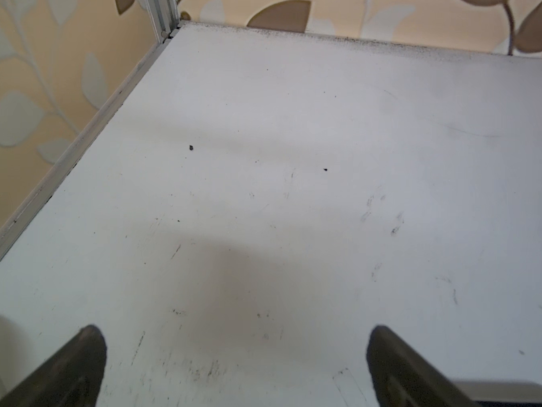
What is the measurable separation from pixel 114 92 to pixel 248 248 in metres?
0.332

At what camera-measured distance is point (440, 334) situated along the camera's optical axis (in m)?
0.202

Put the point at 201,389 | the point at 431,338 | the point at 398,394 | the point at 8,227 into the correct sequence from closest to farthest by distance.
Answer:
the point at 398,394
the point at 201,389
the point at 431,338
the point at 8,227

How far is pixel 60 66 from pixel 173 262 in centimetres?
27.6

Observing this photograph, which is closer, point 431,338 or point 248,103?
point 431,338

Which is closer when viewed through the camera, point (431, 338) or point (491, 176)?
point (431, 338)

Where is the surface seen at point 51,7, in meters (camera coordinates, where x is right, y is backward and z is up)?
(-0.247, -0.262, 0.207)

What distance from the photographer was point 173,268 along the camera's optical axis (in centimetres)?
21.2

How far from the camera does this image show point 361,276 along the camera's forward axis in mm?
219

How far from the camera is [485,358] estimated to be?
0.197m

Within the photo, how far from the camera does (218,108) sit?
30.8 centimetres

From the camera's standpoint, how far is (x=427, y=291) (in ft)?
0.709

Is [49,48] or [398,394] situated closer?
[398,394]

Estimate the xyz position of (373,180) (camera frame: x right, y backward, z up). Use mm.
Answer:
(93, -264, 21)

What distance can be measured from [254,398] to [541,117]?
1.240 feet

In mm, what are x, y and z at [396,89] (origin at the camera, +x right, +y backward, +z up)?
(146, -333, 127)

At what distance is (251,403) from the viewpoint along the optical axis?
174 millimetres

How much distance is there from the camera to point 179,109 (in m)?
0.305

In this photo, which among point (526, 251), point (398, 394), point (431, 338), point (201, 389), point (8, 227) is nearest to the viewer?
point (398, 394)

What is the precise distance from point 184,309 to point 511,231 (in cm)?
26.8

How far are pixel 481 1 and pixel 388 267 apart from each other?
35.7 centimetres

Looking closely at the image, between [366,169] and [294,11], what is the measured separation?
11.25 inches

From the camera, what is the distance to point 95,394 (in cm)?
9.1
